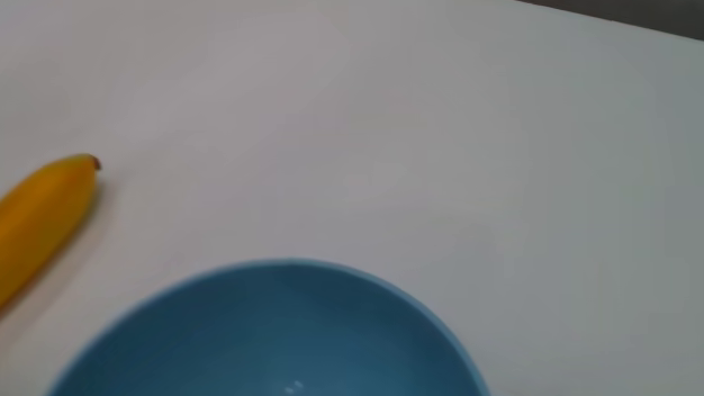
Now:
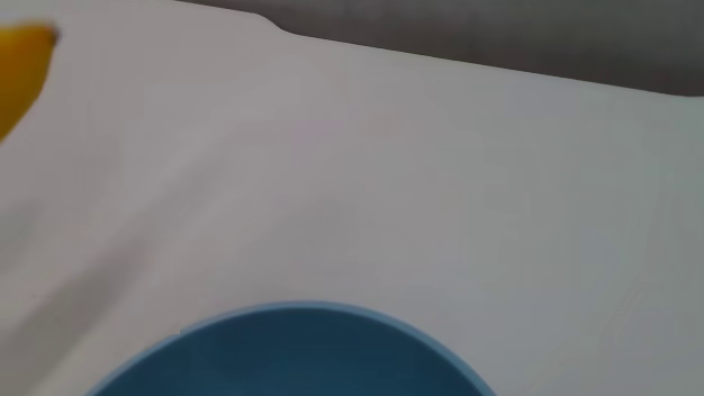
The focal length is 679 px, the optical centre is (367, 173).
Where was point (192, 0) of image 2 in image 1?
out of view
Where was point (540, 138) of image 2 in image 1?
[625, 94]
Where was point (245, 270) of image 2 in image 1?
[325, 206]
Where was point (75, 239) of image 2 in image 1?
[170, 163]
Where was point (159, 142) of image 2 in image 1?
[246, 75]
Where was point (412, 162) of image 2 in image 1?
[491, 111]
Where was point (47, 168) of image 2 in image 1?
[143, 94]
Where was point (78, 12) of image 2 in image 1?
out of view
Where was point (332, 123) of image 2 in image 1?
[413, 65]
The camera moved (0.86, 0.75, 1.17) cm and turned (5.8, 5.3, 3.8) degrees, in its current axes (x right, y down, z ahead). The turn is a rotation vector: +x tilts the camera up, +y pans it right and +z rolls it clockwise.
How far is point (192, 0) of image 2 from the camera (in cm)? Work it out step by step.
In image 1: out of view, so can't triangulate
Depth ≈ 67.2 cm
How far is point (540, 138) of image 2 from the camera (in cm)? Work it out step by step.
In image 1: (625, 94)
Lens distortion: small
Without the rotation = (625, 94) rotated by (-5.8, -5.3, -3.8) degrees = (550, 150)
Parallax in y = 150 - 138 = 12 px
Pixels from centre = 150 - 173 = -23 px
Depth = (focal length × move down - pixels from centre × move ahead) / parallax = (679 × 0.75 - (-23) × 1.17) / 12 = (509.25 - (-26.91)) / 12 = 536.16 / 12 = 44.7 cm
